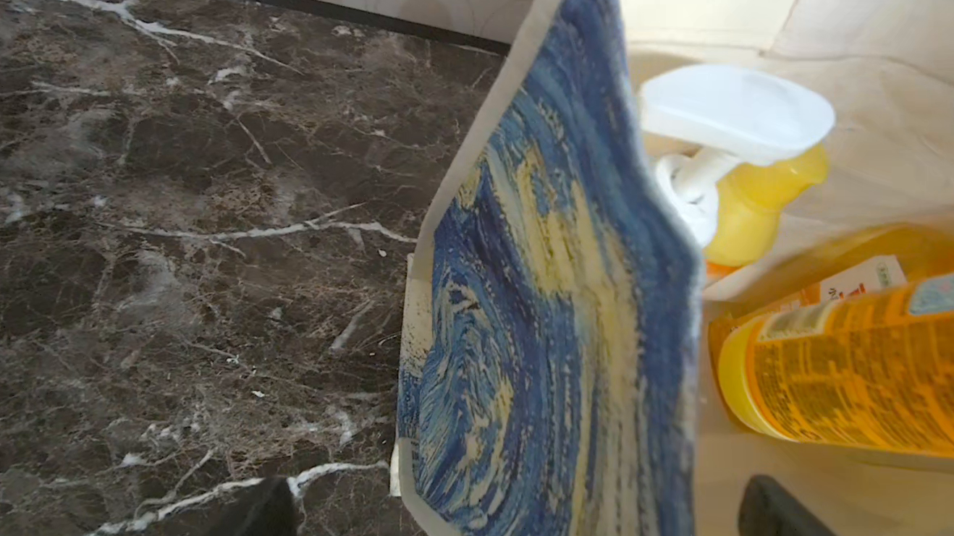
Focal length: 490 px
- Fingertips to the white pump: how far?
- About 3.8 inches.
